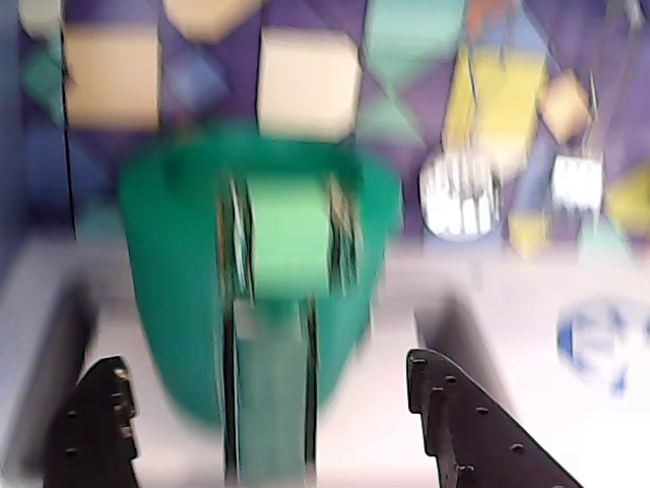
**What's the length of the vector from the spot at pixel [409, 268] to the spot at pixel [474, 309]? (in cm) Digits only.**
5.5

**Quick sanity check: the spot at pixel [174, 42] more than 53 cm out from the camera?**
No.

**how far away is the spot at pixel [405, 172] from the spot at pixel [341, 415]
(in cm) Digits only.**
17.0

